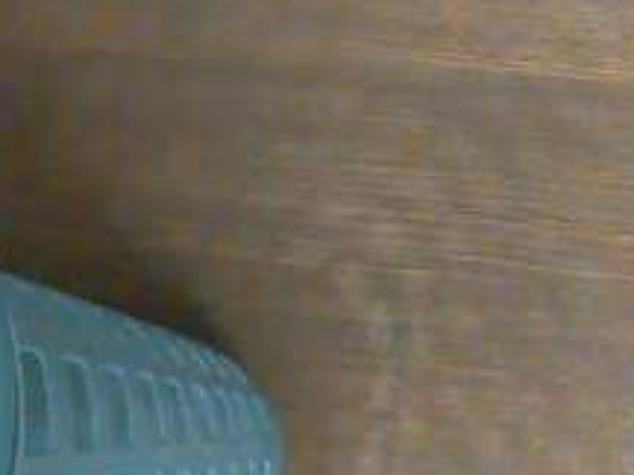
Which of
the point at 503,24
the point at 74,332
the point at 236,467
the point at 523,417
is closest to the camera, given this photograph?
the point at 74,332

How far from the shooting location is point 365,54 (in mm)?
512

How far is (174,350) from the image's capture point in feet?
1.26

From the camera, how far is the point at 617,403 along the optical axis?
431mm

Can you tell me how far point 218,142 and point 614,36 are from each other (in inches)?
8.53

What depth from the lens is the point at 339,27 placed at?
20.48 inches

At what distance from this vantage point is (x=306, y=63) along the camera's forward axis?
1.716ft

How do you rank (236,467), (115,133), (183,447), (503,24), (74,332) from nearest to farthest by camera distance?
(74,332) < (183,447) < (236,467) < (503,24) < (115,133)

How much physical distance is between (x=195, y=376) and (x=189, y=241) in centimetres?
15.3

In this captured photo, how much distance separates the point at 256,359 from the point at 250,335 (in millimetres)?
12

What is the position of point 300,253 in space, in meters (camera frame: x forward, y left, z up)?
(0.504, 0.006, -0.008)

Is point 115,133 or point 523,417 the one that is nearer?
point 523,417

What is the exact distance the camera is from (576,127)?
0.46 metres

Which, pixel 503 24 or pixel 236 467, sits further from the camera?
pixel 503 24

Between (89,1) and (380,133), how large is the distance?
0.637 feet

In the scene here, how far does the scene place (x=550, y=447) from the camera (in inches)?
17.27

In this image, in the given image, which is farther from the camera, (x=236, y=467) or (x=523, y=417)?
(x=523, y=417)

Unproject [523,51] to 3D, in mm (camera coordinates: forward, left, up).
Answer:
(480, -106, 96)

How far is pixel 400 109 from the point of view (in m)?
0.50

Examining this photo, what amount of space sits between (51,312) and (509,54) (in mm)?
279

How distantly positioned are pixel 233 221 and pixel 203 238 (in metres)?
0.02

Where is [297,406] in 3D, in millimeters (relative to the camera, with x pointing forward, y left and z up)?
(489, 7, -84)

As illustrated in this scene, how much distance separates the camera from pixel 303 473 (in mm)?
481
